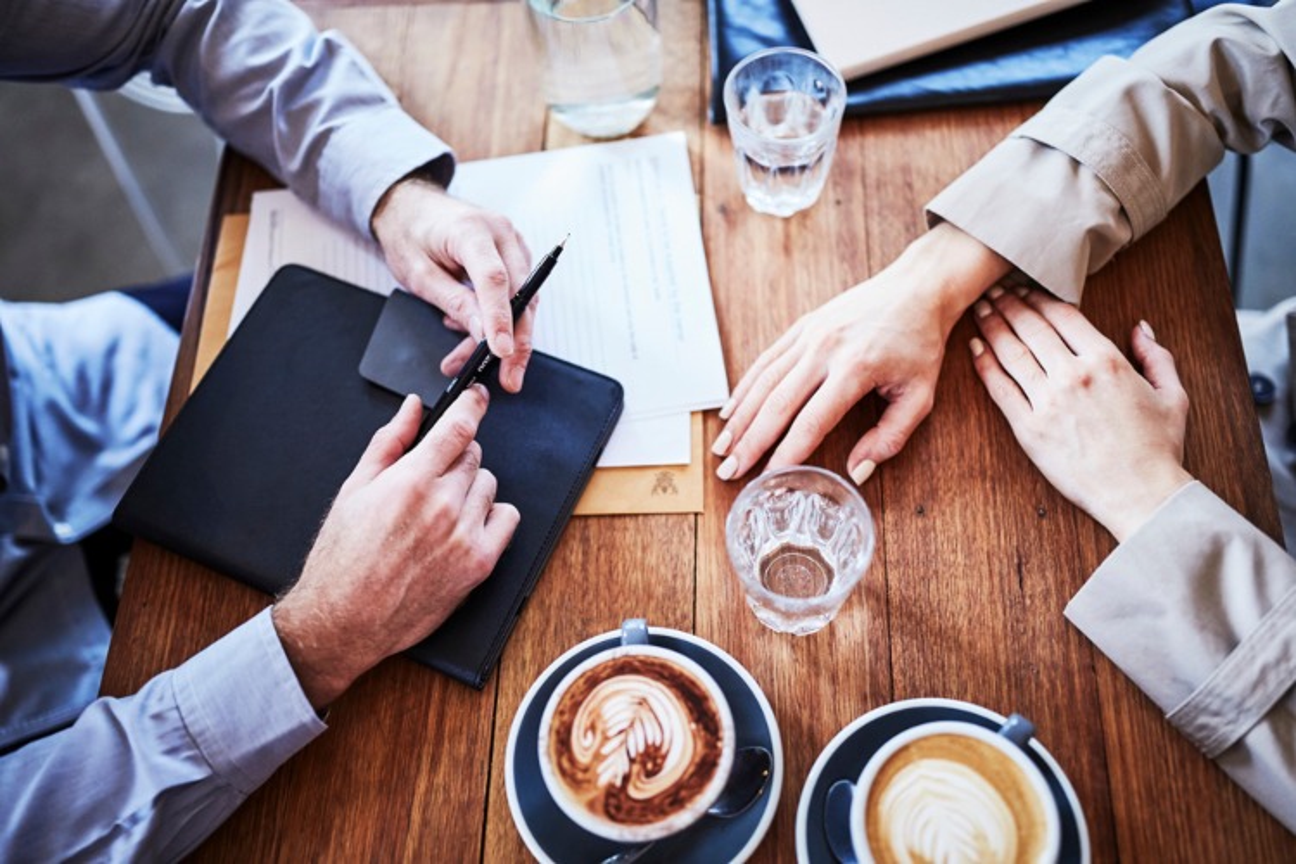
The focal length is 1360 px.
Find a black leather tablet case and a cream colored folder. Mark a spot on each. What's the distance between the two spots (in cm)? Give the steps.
Black leather tablet case: pixel (322, 429), depth ≈ 78.9 cm
Cream colored folder: pixel (602, 482), depth ≈ 77.8 cm
Difference in the image plane ≈ 16.6 cm
Depth difference = 78.9 - 77.8 = 1.1 cm
Total distance = √(difference in the image plane² + depth difference²) = √(16.6² + 1.1²) = 16.6 cm
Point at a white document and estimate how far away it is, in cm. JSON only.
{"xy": [593, 282], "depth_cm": 85.0}
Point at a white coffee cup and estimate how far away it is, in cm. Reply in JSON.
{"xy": [636, 740], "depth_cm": 64.3}
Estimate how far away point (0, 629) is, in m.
0.88
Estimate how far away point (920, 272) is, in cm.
80.4
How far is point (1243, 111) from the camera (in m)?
0.81
